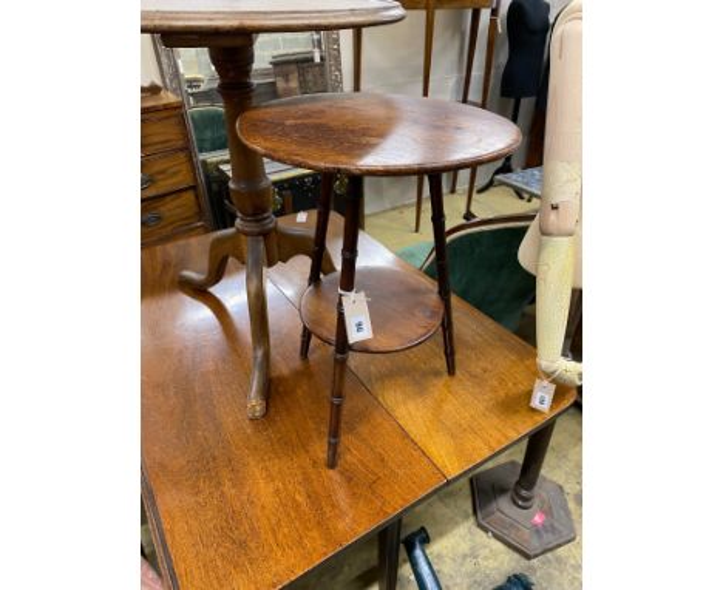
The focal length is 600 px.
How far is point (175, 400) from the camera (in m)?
1.383
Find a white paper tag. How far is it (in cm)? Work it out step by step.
Pixel: (357, 317)
Edge pixels: (353, 294), (360, 340)
Size in the image = √((360 − 353)² + (340 − 294)²) = 47 px
Real size ≈ 8.7 cm
Distance from the camera = focal length × real size ÷ size in the image = 600 × 8.7 ÷ 47 = 111.1 cm
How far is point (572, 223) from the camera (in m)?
1.235
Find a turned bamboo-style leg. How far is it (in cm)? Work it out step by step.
Pixel: (342, 328)
Edge pixels: (329, 467), (354, 176)
Size in the image = √((354 − 329)² + (467 − 176)²) = 292 px
Real size ≈ 51.5 cm
Distance from the camera = focal length × real size ÷ size in the image = 600 × 51.5 ÷ 292 = 105.8 cm
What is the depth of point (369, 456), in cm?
125.1
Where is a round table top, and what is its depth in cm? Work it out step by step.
Pixel: (376, 133)
Edge pixels: (237, 127), (521, 139)
Size in the image = √((521 − 237)² + (139 − 127)²) = 284 px
Real size ≈ 47.0 cm
Distance from the camera = focal length × real size ÷ size in the image = 600 × 47.0 ÷ 284 = 99.3 cm
